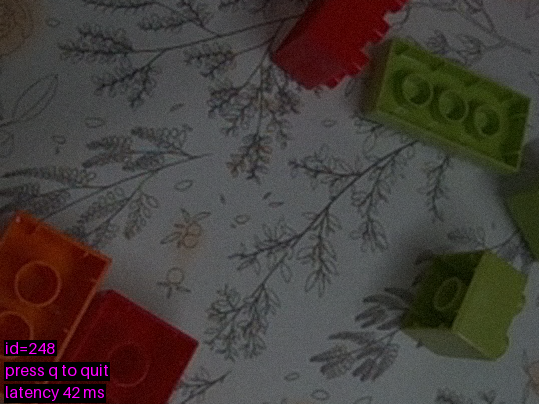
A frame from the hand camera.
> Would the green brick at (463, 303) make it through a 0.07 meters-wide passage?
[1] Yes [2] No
[1] Yes
